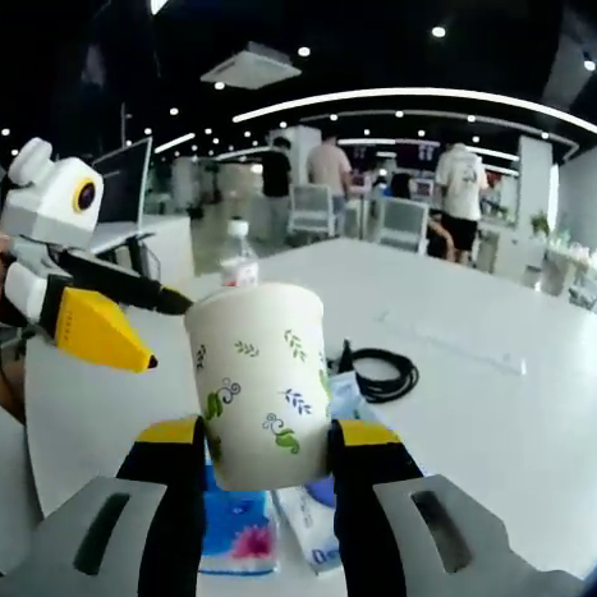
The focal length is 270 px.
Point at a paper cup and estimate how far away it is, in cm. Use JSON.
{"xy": [257, 339], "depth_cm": 10.0}
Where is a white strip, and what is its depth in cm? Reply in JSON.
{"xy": [183, 139], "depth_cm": 454.1}
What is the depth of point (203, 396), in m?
0.10
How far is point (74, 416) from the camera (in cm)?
25.4
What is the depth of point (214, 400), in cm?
9.7
